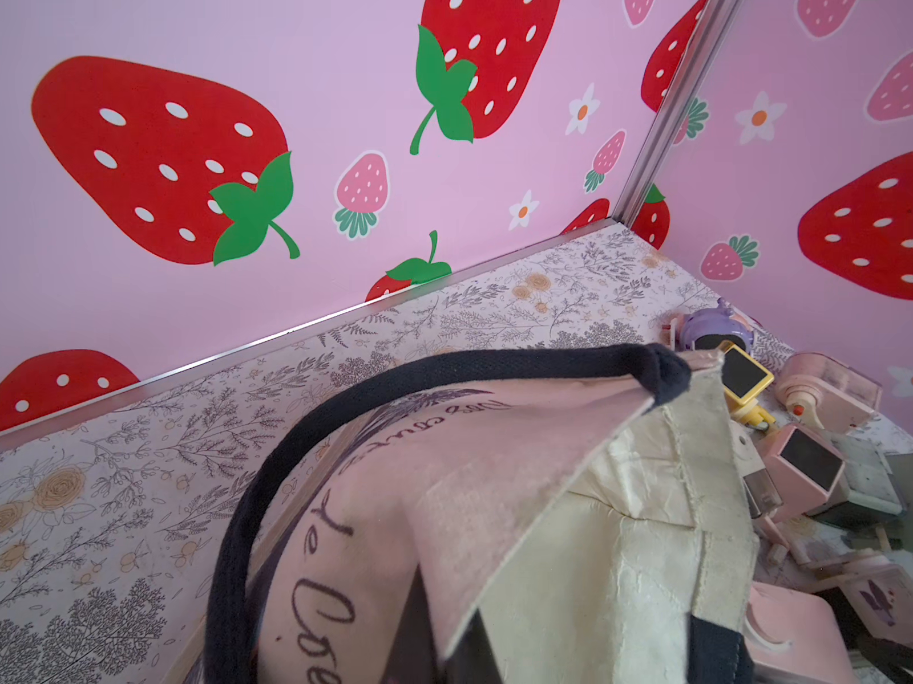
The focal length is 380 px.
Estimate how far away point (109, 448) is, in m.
0.382
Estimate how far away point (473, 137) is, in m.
0.468
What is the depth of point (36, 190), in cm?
29.5
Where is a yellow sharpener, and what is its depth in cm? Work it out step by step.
Location: (746, 378)
Edges: (744, 350), (755, 427)
Span in the image = √((755 − 744)² + (427 − 350)²) = 78 px
Physical span ≈ 8.9 cm
Distance = focal length × physical span ÷ span in the image = 380 × 8.9 ÷ 78 = 43.4 cm
